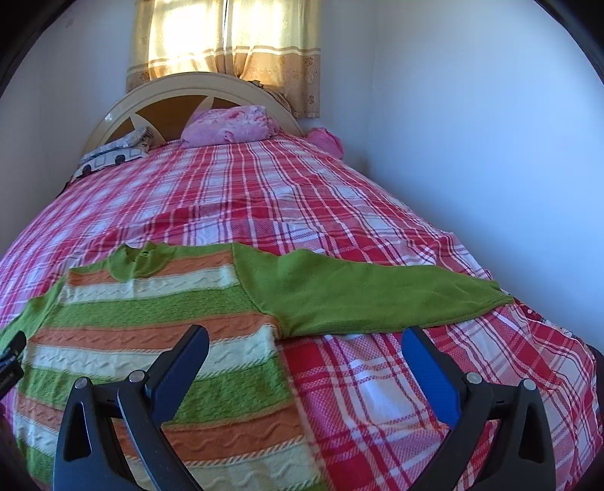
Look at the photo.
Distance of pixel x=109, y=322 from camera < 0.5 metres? yes
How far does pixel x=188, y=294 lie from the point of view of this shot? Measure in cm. 26.7 centimetres
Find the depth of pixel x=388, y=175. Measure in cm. 170.8 centimetres
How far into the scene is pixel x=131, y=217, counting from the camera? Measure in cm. 44.4 centimetres
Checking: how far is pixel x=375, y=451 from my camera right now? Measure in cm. 13.2 centimetres
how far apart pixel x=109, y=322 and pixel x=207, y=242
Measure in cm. 20.8 centimetres
